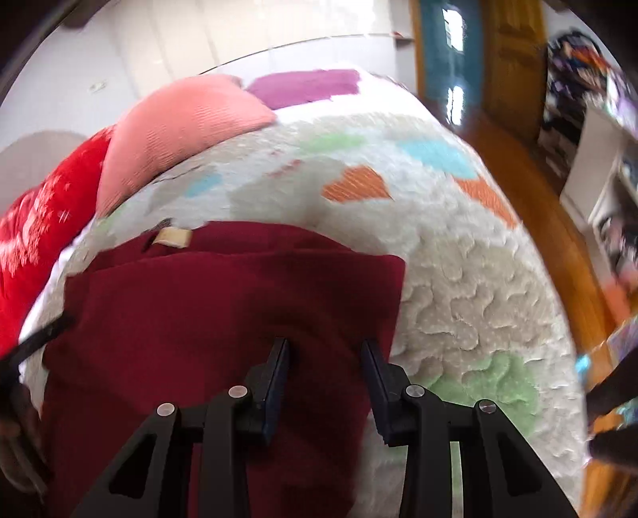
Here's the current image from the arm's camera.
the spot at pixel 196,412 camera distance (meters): 0.07
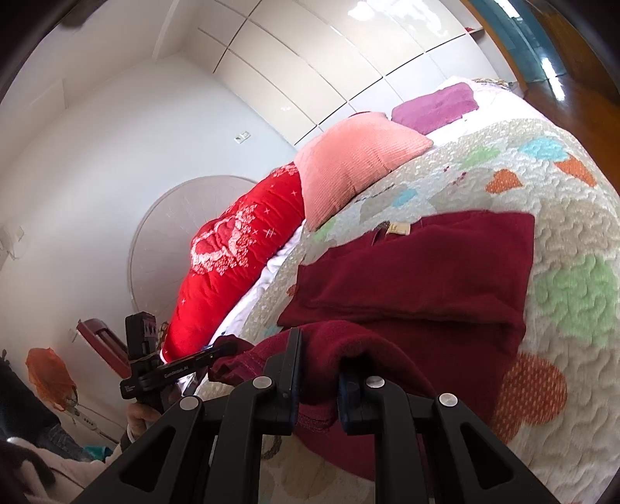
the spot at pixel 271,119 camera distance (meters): 2.09
